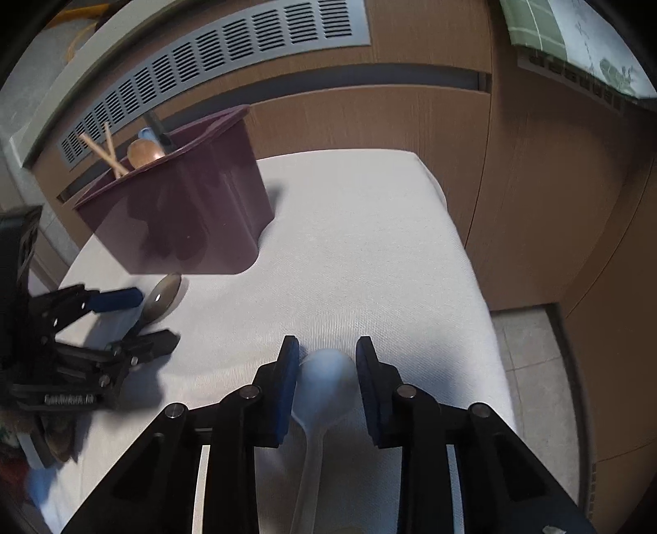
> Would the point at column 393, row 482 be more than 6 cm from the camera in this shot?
yep
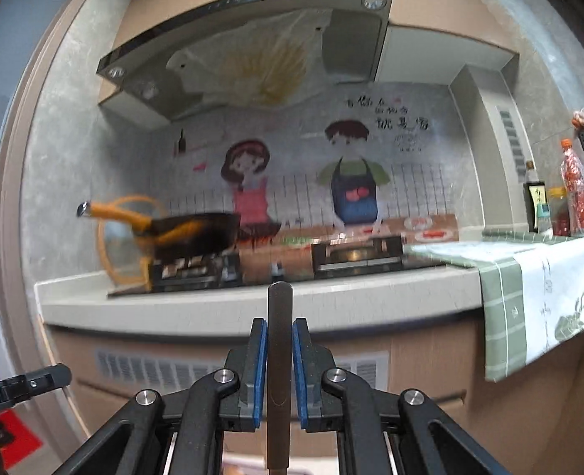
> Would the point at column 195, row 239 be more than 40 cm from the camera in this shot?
yep
